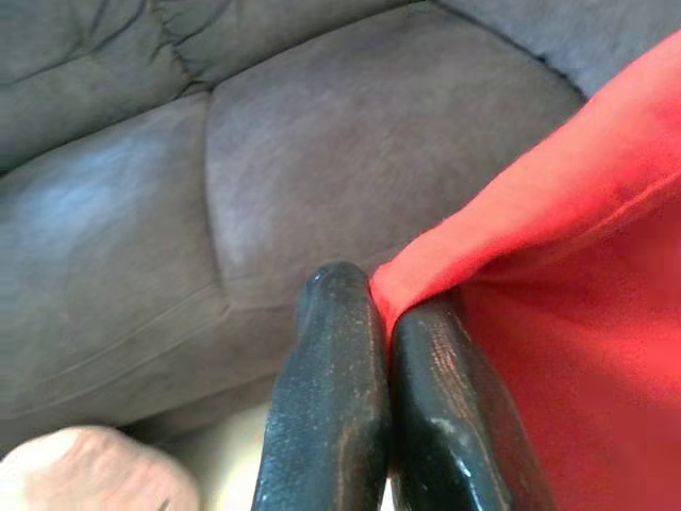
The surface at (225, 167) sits 595 mm from the camera.
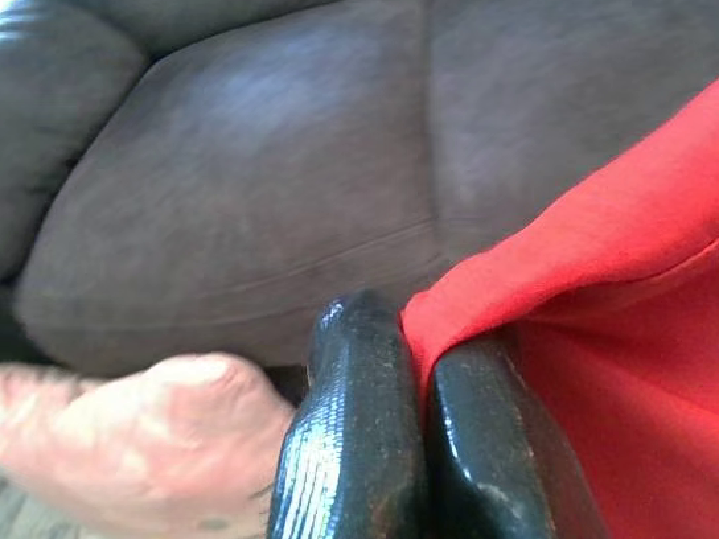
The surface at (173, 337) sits 607 mm from the camera.
